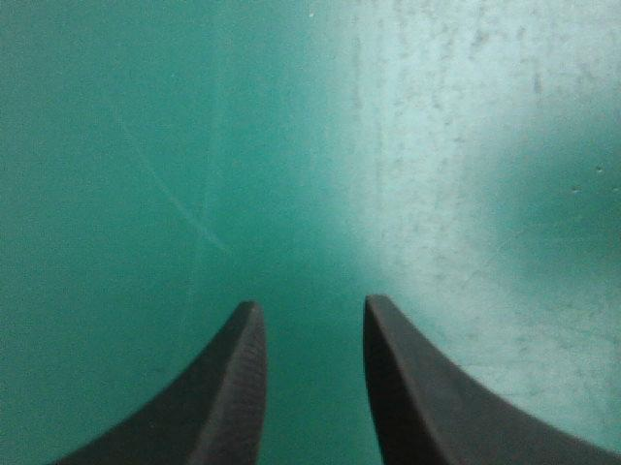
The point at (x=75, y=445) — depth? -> It's roughly 221 millimeters from the lens.
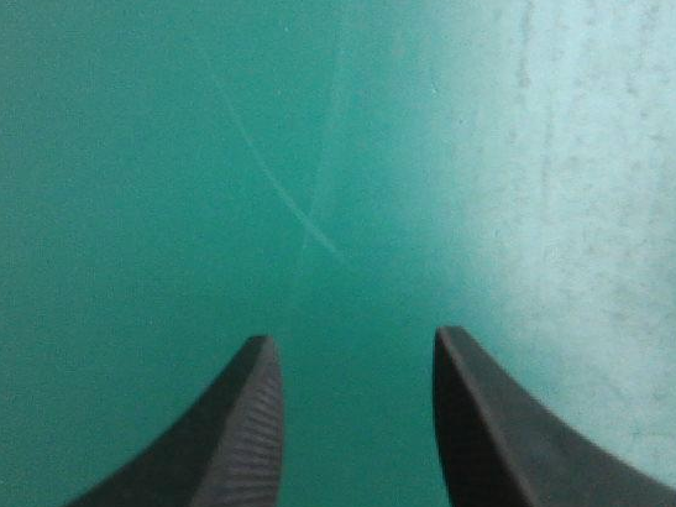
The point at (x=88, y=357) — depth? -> It's roughly 241 millimeters from the lens.
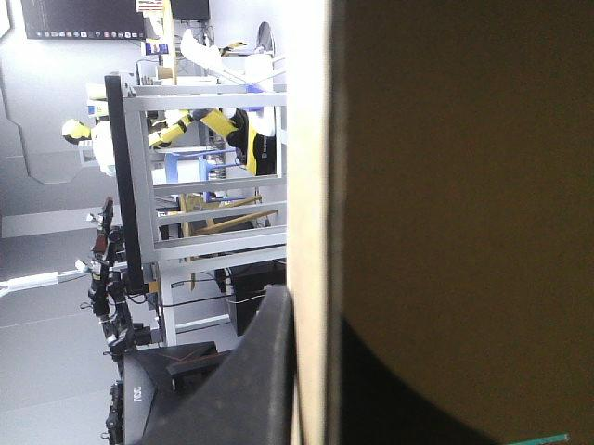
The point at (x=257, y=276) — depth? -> It's roughly 2305 millimeters from the lens.
